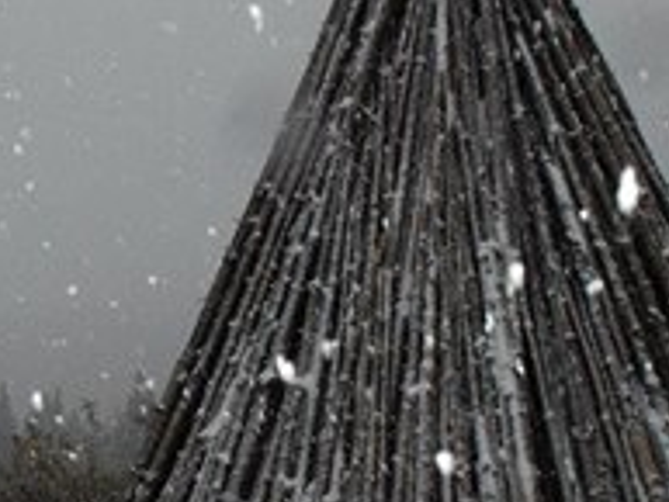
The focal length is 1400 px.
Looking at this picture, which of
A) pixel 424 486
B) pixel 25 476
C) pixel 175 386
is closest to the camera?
pixel 424 486

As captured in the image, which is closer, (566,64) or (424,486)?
(424,486)

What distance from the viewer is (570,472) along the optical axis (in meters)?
5.50

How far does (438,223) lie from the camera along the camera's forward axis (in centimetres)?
592

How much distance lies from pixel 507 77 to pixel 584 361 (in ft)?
4.32

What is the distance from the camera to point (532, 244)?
19.7 ft

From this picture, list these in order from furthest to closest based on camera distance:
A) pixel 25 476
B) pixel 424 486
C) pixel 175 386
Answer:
pixel 25 476
pixel 175 386
pixel 424 486

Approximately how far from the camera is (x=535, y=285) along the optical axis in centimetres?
590

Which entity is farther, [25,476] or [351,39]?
[25,476]

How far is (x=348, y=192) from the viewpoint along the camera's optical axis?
625 cm

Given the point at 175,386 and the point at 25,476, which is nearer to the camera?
the point at 175,386

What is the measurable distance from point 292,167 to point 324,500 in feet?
5.55

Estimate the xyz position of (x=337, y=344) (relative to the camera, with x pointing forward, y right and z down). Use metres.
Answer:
(5.92, 0.01, 0.39)

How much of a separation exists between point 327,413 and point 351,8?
2.03 metres

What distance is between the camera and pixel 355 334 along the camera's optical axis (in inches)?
231

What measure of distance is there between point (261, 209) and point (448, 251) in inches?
43.0

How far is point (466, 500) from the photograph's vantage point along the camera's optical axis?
5.40 metres

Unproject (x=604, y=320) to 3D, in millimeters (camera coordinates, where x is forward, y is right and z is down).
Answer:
(5888, 1060, 286)

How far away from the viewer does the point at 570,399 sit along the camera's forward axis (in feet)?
18.6

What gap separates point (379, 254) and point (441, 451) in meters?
0.94

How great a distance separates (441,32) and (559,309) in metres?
1.35

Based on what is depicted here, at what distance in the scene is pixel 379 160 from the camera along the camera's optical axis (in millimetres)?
6192

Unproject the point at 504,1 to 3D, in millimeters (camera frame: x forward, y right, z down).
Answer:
(6579, 734, -1111)
